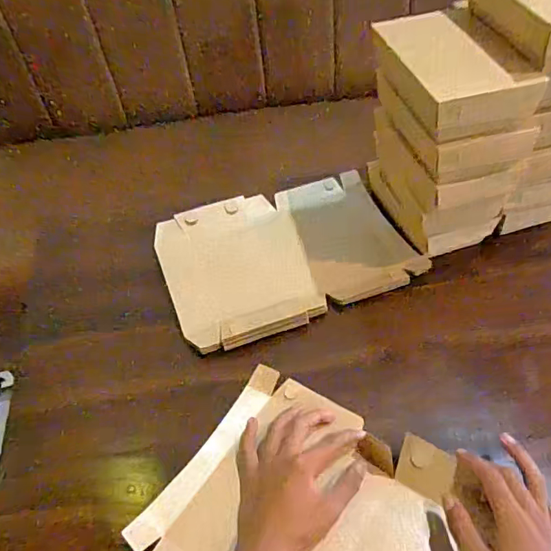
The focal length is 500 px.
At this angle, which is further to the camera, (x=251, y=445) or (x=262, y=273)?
(x=262, y=273)

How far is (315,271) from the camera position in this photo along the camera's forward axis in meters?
0.686

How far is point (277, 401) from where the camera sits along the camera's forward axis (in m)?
0.544

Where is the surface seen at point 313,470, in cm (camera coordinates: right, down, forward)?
(3.6, 18.8, 45.0)

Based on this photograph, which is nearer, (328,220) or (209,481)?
(209,481)

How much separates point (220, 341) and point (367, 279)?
21.1 cm

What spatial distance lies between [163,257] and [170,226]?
5.9cm

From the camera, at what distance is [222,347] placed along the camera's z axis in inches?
23.34

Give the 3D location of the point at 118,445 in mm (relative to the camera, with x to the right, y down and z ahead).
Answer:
(-170, 187, 521)

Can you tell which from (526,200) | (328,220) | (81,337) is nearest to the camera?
(81,337)

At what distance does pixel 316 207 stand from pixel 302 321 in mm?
224

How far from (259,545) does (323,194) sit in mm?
521

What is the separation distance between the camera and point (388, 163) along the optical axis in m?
0.767

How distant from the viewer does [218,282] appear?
2.134 feet

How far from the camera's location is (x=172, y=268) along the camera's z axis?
2.235 ft

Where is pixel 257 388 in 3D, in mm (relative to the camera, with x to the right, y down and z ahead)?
(-21, 131, 549)

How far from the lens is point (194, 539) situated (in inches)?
17.89

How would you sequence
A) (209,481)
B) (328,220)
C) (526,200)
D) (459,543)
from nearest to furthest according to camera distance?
(459,543)
(209,481)
(526,200)
(328,220)

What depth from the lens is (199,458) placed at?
1.657ft

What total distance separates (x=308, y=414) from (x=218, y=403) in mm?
117

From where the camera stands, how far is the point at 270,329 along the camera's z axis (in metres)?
0.604

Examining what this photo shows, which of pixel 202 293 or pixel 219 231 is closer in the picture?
pixel 202 293

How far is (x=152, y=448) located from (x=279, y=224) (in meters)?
0.357
